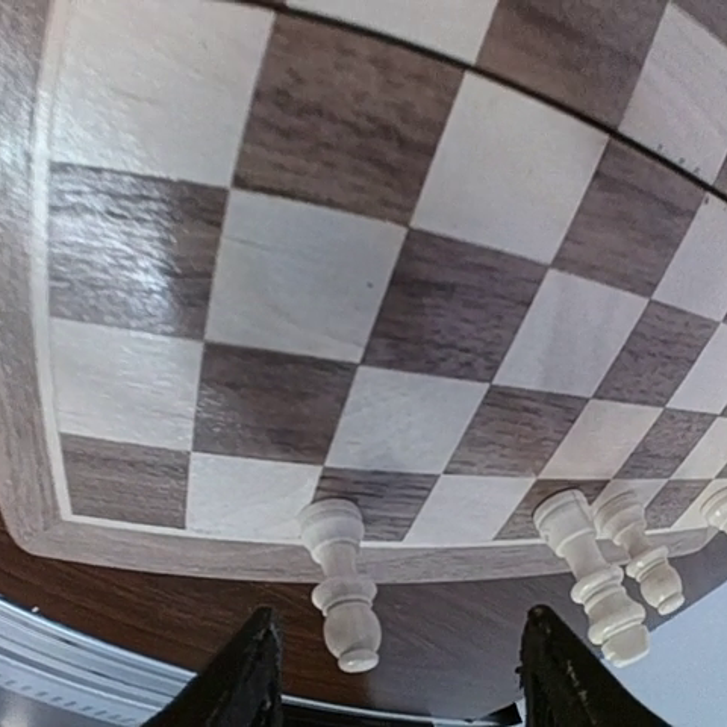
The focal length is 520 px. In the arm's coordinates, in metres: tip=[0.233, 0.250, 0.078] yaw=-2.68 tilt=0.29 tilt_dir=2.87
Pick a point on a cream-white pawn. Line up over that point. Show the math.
Cream-white pawn: pixel (330, 523)
Spot straight below the gripper: (365, 489)
Gap right in the image ≈ -0.010 m
Gap up in the image ≈ -0.004 m
Image right, in the arm's axes = (cos(yaw), sin(yaw)) = (cos(-2.68), sin(-2.68)) = (-0.895, -0.445)
Image up, in the arm's axes = (-sin(yaw), cos(yaw)) = (0.445, -0.895)
Move = gap right · image right + gap up · image up = -0.010 · (-0.895, -0.445) + (-0.004) · (0.445, -0.895) = (0.007, 0.008) m
Goal = tip + move = (0.233, 0.250) + (0.007, 0.008) = (0.240, 0.258) m
Distance to move = √(0.007² + 0.008²) = 0.011 m
Lined up already (within 0.02 m)? 0.011 < 0.02, so yes
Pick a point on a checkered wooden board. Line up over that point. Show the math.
Checkered wooden board: pixel (350, 271)
Spot straight below the gripper: (365, 489)
Gap right in the image ≈ 0.000 m
Gap up in the image ≈ 0.059 m
Image right, in the arm's axes = (cos(yaw), sin(yaw)) = (cos(-2.68), sin(-2.68)) = (-0.895, -0.445)
Image up, in the arm's axes = (-sin(yaw), cos(yaw)) = (0.445, -0.895)
Move = gap right · image right + gap up · image up = 0.000 · (-0.895, -0.445) + 0.059 · (0.445, -0.895) = (0.026, -0.053) m
Goal = tip + move = (0.233, 0.250) + (0.026, -0.053) = (0.259, 0.197) m
Distance to move = √(0.026² + (-0.053)²) = 0.059 m
Lined up already (within 0.02 m)? 0.059 ≥ 0.02, so no
